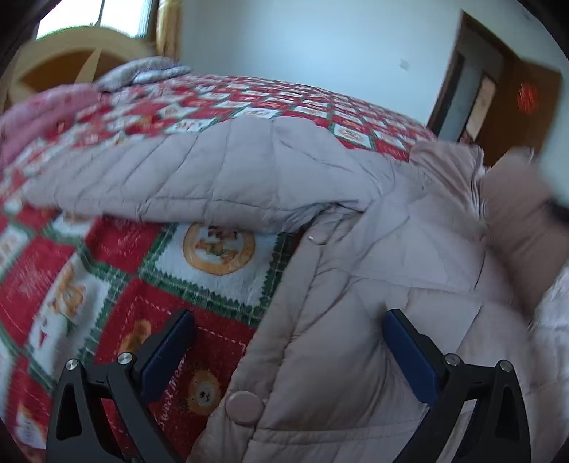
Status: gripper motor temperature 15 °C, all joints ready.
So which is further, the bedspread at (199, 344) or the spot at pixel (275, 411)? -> The bedspread at (199, 344).
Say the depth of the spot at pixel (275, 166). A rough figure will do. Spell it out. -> One hundred seventy-eight millimetres.
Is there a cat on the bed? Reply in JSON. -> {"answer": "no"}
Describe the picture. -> A gripper's two dark fingers are near a crumpled grey cloth lying on a bed with a red, green and white patterned cover.
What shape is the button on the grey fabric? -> Round
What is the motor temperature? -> 15 °C
